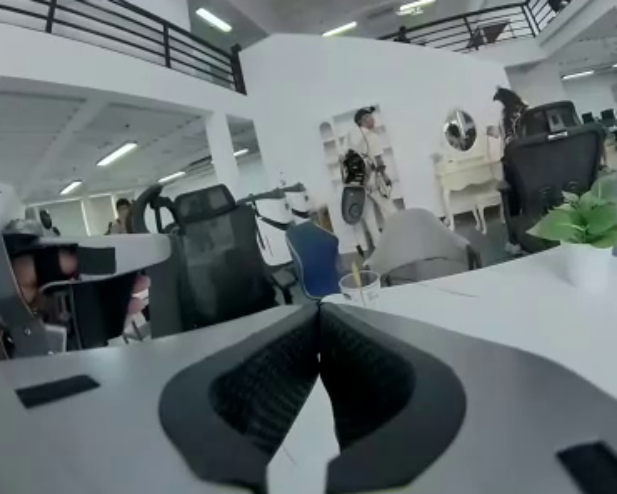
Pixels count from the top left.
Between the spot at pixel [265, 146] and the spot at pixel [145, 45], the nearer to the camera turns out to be the spot at pixel [145, 45].
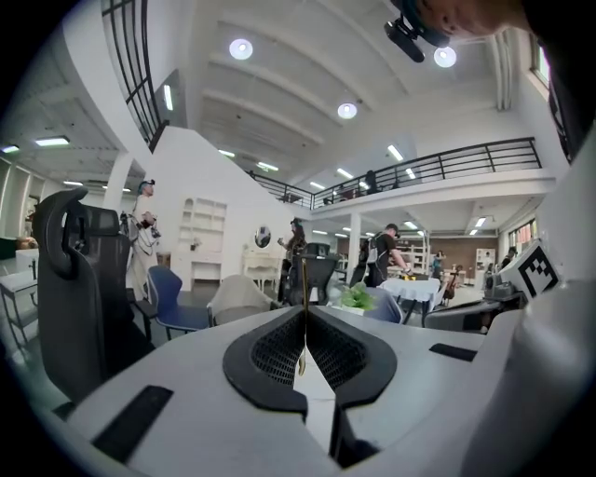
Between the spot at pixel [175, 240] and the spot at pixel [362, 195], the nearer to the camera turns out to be the spot at pixel [175, 240].
